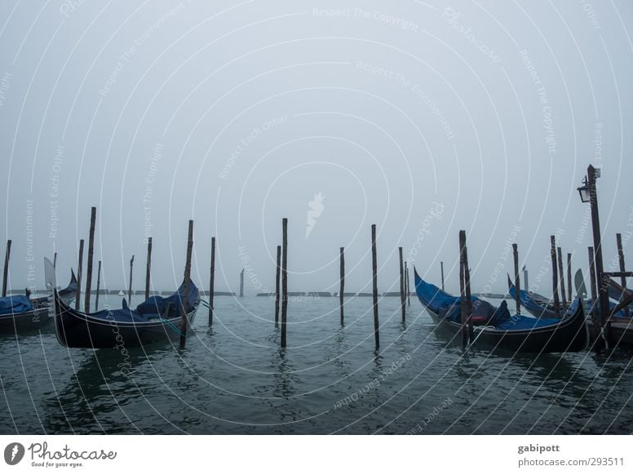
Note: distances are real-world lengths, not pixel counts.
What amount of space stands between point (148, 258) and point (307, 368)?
1241cm

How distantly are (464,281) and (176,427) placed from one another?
9016mm

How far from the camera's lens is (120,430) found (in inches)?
207

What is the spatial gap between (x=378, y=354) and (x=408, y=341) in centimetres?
327

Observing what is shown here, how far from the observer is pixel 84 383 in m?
7.68

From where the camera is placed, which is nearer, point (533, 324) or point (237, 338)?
point (533, 324)

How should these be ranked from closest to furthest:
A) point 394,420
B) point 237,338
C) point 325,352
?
point 394,420 < point 325,352 < point 237,338

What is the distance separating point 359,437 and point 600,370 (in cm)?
862

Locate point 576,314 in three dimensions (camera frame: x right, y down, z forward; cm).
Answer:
(695, 207, 917)

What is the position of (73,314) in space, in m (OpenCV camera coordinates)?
(-6.58, 2.10, 9.19)

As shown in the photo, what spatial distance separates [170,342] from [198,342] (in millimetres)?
1114

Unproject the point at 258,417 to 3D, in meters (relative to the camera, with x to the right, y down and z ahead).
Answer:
(-0.98, 3.07, 5.79)

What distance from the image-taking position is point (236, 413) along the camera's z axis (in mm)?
5979

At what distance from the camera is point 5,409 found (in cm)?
592

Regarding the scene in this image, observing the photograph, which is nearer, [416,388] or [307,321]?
[416,388]

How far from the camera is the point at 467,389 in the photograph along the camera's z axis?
743cm

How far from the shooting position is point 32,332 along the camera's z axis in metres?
15.0

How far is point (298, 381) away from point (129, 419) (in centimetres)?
359

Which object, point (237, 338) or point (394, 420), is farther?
point (237, 338)

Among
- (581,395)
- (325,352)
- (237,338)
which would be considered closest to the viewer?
(581,395)

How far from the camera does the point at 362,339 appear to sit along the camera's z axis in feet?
48.7

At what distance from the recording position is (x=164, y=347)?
11879 millimetres

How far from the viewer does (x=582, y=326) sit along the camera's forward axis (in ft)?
29.9
